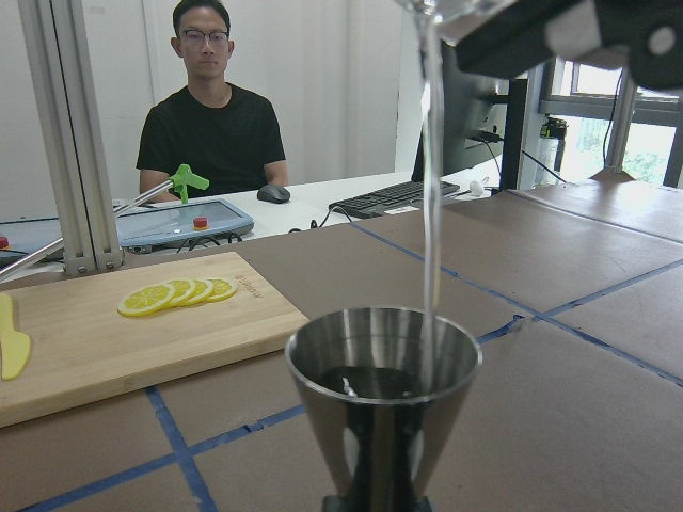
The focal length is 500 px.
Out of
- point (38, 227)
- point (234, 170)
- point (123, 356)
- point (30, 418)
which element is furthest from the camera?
point (234, 170)

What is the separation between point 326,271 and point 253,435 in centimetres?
31.7

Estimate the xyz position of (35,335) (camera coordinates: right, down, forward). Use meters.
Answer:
(-0.286, 0.072, 0.462)

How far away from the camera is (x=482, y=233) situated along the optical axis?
32.14 inches

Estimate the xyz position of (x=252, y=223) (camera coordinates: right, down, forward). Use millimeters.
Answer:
(-199, -78, 1100)

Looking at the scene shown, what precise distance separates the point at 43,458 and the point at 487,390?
0.341m

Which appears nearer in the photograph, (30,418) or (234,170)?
(30,418)

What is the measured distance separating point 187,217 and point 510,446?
93.4 cm

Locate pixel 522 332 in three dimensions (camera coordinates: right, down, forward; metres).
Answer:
(0.187, 0.076, 0.515)

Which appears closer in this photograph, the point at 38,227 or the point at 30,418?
the point at 30,418

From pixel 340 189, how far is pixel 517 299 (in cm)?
97.9

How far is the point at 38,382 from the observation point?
395 mm

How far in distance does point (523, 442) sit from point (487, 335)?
0.514 feet

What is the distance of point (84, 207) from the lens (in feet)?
1.966

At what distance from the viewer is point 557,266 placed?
686mm

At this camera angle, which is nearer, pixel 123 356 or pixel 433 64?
pixel 433 64

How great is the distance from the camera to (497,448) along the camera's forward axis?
0.358 meters

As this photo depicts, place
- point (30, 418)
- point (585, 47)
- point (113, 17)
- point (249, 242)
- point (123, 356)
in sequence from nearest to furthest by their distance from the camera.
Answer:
point (585, 47)
point (30, 418)
point (123, 356)
point (249, 242)
point (113, 17)

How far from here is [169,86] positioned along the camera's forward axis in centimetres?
240.4

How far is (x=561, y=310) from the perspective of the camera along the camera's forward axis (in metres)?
0.562

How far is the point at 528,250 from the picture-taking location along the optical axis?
29.46 inches

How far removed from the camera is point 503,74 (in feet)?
0.428

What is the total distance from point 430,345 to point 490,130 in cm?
116.6
